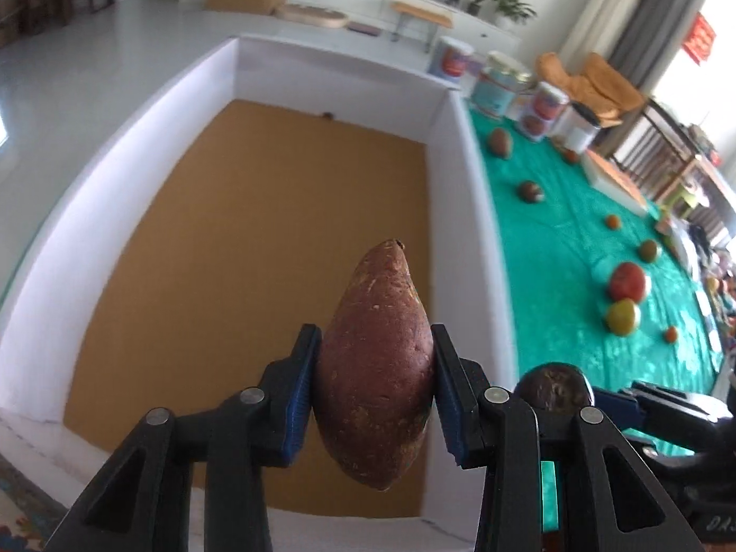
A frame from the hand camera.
Could you figure out which of the green cloth and the long reddish-brown sweet potato is farther away?

green cloth

Tell me the distance from the viewpoint to the red tomato. (in centimetres) Leave out the unit.

34.7

Which is closer to where the photo was taken from, the white-walled box or the dark fruit?

white-walled box

Do you know how wide the long reddish-brown sweet potato is? (in centimetres) Leave out the unit.

3.7

